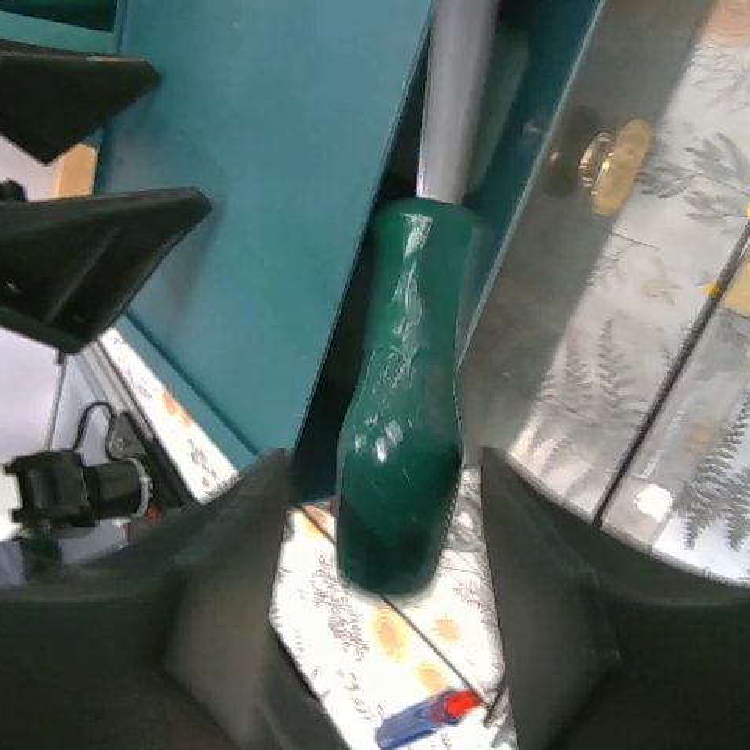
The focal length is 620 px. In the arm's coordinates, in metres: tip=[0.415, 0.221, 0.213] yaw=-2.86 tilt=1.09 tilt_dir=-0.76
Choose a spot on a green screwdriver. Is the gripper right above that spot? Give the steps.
Green screwdriver: at (400, 433)
Going straight down, the gripper lands at: (383, 460)
Offset right in the image: about 0.013 m
Offset up in the image: about 0.008 m
Image right, in the arm's axes = (cos(yaw), sin(yaw)) = (cos(-2.86), sin(-2.86)) = (-0.961, -0.278)
Image up, in the arm's axes = (-sin(yaw), cos(yaw)) = (0.278, -0.961)
Move = offset right * image right + offset up * image up = 0.013 * (-0.961, -0.278) + 0.008 * (0.278, -0.961) = (-0.010, -0.011) m
Target = tip + move = (0.415, 0.221) + (-0.010, -0.011) = (0.405, 0.210) m
Distance to move = sqrt((-0.010)^2 + (-0.011)^2) = 0.015 m
Lined up (within 0.02 m)? 0.015 < 0.02, so yes
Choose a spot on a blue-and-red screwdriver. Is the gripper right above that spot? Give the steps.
Blue-and-red screwdriver: at (446, 710)
Going straight down, the gripper lands at: (383, 460)
Offset right in the image: about -0.133 m, ignoring height (the point only appears right of the landing spot because of the viewpoint)
Offset up in the image: about -0.183 m
Image right, in the arm's axes = (cos(yaw), sin(yaw)) = (cos(-2.86), sin(-2.86)) = (-0.961, -0.278)
Image up, in the arm's axes = (-sin(yaw), cos(yaw)) = (0.278, -0.961)
Move = offset right * image right + offset up * image up = -0.133 * (-0.961, -0.278) + (-0.183) * (0.278, -0.961) = (0.077, 0.213) m
Target = tip + move = (0.415, 0.221) + (0.077, 0.213) = (0.492, 0.434) m
Distance to move = sqrt(0.077^2 + 0.213^2) = 0.226 m
Lined up (within 0.02 m)? 0.226 >= 0.02, so no
